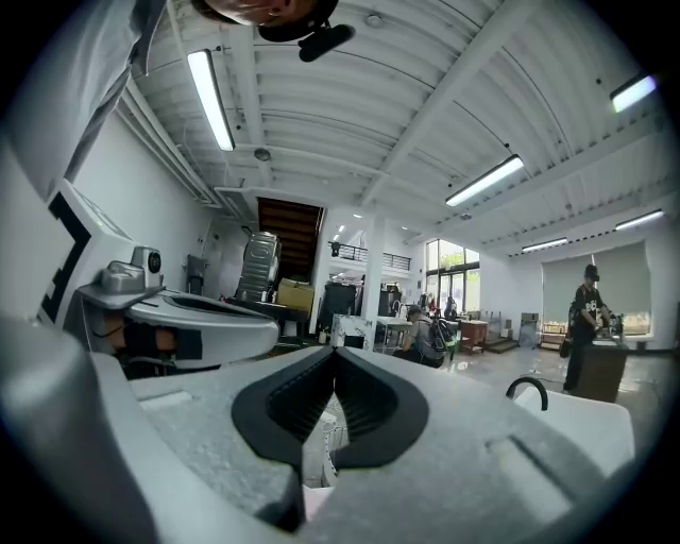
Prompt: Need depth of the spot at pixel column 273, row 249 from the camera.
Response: 8.6 ft

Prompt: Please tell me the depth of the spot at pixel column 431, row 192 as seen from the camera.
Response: 7.4 ft

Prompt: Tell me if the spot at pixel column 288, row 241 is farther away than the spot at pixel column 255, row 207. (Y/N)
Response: Y

